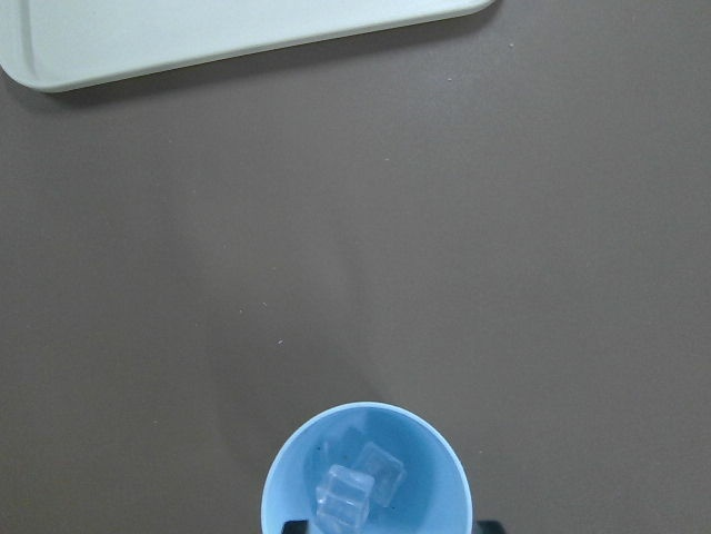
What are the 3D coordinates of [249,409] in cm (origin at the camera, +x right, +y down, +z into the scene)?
(-5.6, 7.4, 27.4)

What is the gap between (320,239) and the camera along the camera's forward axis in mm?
287

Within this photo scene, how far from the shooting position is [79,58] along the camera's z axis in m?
0.31

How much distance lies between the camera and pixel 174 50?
1.002 ft

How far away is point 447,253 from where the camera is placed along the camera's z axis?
28.4cm

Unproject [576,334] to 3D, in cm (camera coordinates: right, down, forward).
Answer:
(11.7, 3.4, 27.5)

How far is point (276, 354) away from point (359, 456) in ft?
0.22

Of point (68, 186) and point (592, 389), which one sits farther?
point (68, 186)

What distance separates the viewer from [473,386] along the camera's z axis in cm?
27.2

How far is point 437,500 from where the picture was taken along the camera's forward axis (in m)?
0.22

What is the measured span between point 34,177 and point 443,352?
253 millimetres

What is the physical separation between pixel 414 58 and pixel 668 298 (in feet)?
0.64

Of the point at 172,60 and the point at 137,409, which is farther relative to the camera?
the point at 172,60

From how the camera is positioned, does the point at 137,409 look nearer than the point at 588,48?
Yes

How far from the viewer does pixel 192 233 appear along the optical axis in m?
0.29

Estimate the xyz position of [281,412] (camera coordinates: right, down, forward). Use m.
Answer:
(-0.039, 0.075, 0.273)

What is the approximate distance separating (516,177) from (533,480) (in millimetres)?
161

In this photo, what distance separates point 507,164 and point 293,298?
141 millimetres

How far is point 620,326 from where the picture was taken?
0.902 feet

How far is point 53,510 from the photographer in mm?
269

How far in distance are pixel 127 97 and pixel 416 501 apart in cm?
27.2
